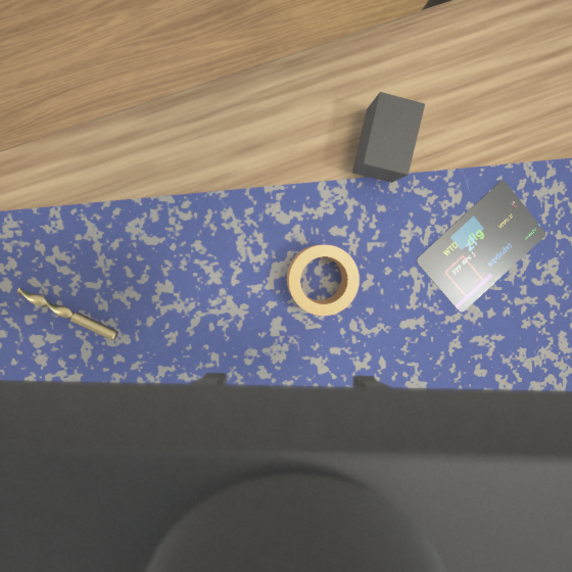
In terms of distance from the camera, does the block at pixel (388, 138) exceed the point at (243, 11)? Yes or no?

no

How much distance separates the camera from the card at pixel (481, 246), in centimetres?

26.6cm

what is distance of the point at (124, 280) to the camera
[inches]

9.8in

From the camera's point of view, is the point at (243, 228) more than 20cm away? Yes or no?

yes

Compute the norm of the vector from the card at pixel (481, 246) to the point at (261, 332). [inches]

6.8in

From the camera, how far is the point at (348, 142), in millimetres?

253mm

